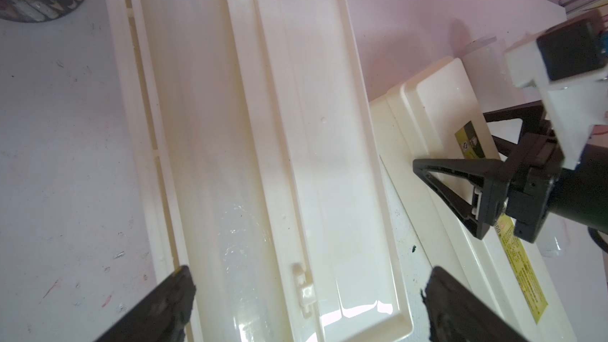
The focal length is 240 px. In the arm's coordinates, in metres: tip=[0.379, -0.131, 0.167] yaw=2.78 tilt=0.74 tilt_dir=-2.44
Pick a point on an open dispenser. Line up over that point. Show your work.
Open dispenser: pixel (314, 118)
Spot straight below the gripper: (242, 224)
Error right in the image ≈ 0.034 m
Error up in the image ≈ 0.079 m
Image right, in the arm's axes = (cos(yaw), sin(yaw)) = (cos(2.78), sin(2.78)) = (-0.935, 0.354)
Image up, in the arm's axes = (-sin(yaw), cos(yaw)) = (-0.354, -0.935)
Move = error right × image right + error up × image up = 0.034 × (-0.935, 0.354) + 0.079 × (-0.354, -0.935) = (-0.060, -0.062) m
New position = tip + move = (0.379, -0.131) + (-0.060, -0.062) = (0.319, -0.193) m
Distance to move = √((-0.060)² + (-0.062)²) = 0.086 m
Lined up already (within 0.02 m)? 0.086 ≥ 0.02, so no
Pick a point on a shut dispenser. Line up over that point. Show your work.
Shut dispenser: pixel (441, 88)
Spot straight below the gripper: (242, 224)
Error right in the image ≈ 0.177 m
Error up in the image ≈ 0.124 m
Image right, in the arm's axes = (cos(yaw), sin(yaw)) = (cos(2.78), sin(2.78)) = (-0.935, 0.354)
Image up, in the arm's axes = (-sin(yaw), cos(yaw)) = (-0.354, -0.935)
Move = error right × image right + error up × image up = 0.177 × (-0.935, 0.354) + 0.124 × (-0.354, -0.935) = (-0.209, -0.053) m
New position = tip + move = (0.379, -0.131) + (-0.209, -0.053) = (0.170, -0.184) m
Distance to move = √((-0.209)² + (-0.053)²) = 0.216 m
Lined up already (within 0.02 m)? 0.216 ≥ 0.02, so no
